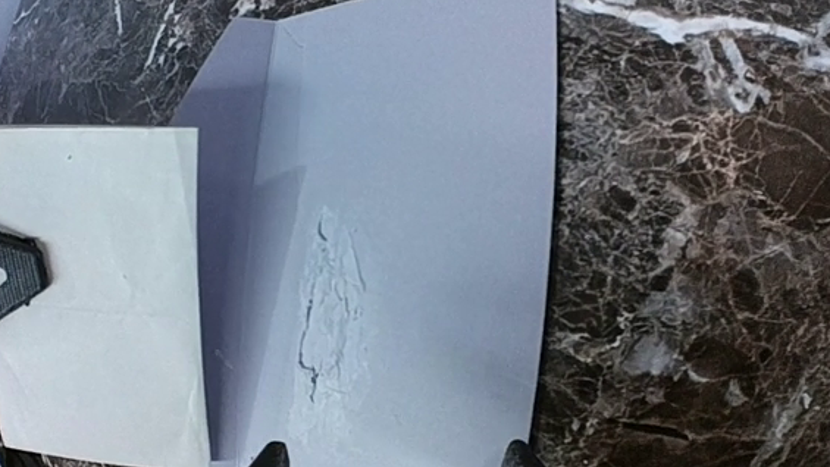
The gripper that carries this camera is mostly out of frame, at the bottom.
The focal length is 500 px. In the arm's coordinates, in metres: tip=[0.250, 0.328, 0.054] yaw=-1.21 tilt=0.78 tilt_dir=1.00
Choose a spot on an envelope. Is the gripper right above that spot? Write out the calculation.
Envelope: at (94, 366)
Where the gripper would land: (473, 419)
Offset right in the image ≈ -0.122 m
Offset up in the image ≈ 0.005 m
Image right, in the arm's axes = (cos(yaw), sin(yaw)) = (cos(-1.21), sin(-1.21)) = (0.353, -0.936)
Image up, in the arm's axes = (-sin(yaw), cos(yaw)) = (0.936, 0.353)
Move = offset right × image right + offset up × image up = -0.122 × (0.353, -0.936) + 0.005 × (0.936, 0.353) = (-0.038, 0.116) m
Target = tip + move = (0.250, 0.328) + (-0.038, 0.116) = (0.212, 0.444) m
Distance to move = √((-0.038)² + 0.116²) = 0.122 m
Lined up (within 0.02 m)? 0.122 ≥ 0.02, so no
